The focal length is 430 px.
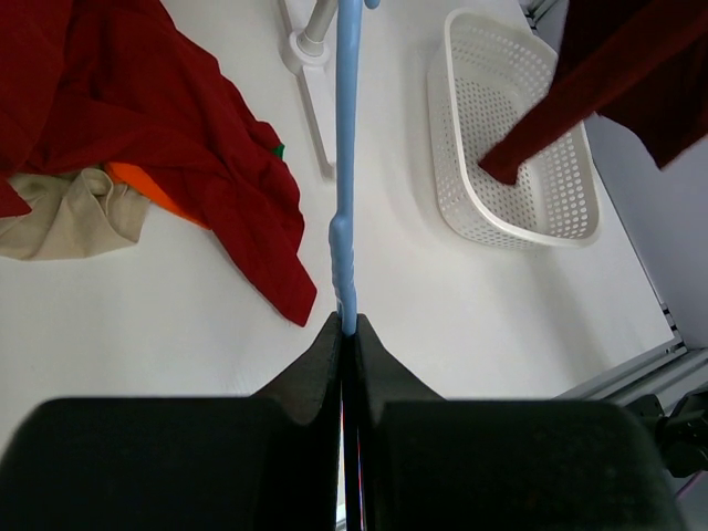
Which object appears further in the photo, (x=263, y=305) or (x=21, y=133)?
(x=263, y=305)

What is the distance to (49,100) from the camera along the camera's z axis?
29.5 cm

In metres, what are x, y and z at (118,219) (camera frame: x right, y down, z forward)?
(-0.221, -0.047, 0.399)

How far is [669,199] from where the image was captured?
2.444 ft

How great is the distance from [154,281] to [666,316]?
31.82 inches

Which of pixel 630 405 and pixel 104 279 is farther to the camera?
pixel 630 405

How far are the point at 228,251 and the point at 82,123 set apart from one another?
16.6cm

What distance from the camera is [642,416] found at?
0.595 metres

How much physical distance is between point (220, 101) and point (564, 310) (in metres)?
0.529

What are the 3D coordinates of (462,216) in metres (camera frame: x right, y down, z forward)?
(0.132, -0.065, 0.531)

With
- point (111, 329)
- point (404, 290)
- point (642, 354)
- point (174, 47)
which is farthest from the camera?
point (642, 354)

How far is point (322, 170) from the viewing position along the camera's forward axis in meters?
0.520

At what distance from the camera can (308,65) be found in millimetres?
537

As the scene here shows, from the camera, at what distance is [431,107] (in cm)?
60.9

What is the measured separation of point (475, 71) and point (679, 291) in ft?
1.734

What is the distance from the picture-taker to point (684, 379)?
67.7cm

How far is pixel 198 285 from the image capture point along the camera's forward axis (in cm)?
42.0

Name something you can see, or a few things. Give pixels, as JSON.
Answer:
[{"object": "bare pale-blue wire hanger", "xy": [345, 166]}]
